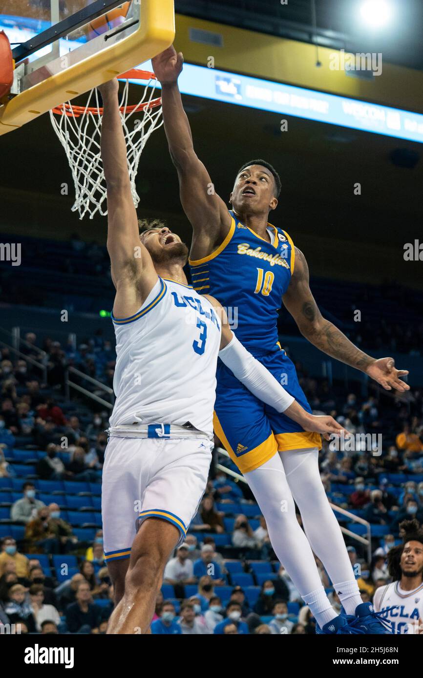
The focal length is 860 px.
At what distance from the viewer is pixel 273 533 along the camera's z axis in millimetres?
4770

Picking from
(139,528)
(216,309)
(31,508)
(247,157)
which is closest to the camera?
(139,528)

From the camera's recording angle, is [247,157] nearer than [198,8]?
No

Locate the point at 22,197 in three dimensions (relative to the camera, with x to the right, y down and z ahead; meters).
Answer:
(-3.72, -2.78, 16.83)

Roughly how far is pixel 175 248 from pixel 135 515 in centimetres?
144

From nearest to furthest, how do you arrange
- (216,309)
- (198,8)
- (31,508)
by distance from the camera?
(216,309), (31,508), (198,8)

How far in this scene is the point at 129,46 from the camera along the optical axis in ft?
12.5

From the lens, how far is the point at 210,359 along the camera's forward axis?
172 inches

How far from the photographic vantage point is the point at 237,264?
5117mm

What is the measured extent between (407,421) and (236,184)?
12.0 meters

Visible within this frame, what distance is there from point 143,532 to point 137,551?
0.09 m

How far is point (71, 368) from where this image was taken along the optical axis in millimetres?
14789

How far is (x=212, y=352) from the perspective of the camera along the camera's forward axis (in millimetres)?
4406

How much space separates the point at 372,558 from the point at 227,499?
2291 mm

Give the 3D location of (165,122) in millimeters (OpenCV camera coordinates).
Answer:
(-263, -1247, 4934)

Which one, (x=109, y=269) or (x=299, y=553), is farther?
(x=109, y=269)

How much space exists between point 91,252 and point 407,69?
6.82m

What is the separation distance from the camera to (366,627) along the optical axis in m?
4.59

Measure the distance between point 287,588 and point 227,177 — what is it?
8.48 metres

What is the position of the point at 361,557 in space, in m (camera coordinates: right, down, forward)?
(2.10, 3.06, 11.96)

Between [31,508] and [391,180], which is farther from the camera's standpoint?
[391,180]

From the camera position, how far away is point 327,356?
1858 cm

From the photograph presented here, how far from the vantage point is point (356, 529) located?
41.7 feet
